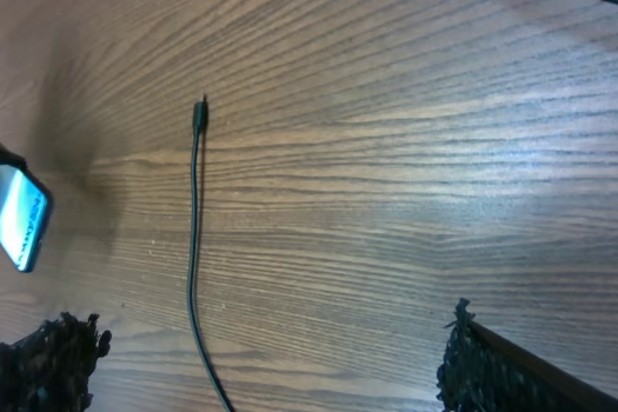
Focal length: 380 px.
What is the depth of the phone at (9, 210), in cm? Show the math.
Actual span ≈ 7.1 cm
Edge pixels: (0, 244), (22, 169)
Span in the image = √((22 − 0)² + (244 − 169)²) = 78 px
Distance from the camera = focal length × actual span ÷ span in the image = 380 × 7.1 ÷ 78 = 34.6 cm
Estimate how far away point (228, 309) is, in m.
0.31
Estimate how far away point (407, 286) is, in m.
0.23
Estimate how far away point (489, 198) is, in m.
0.20
